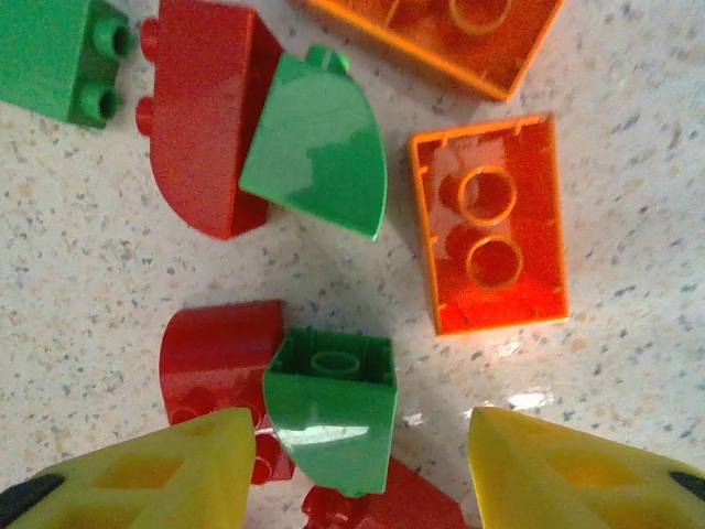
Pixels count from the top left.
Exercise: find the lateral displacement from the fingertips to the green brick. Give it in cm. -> I'd say 0.7 centimeters left.
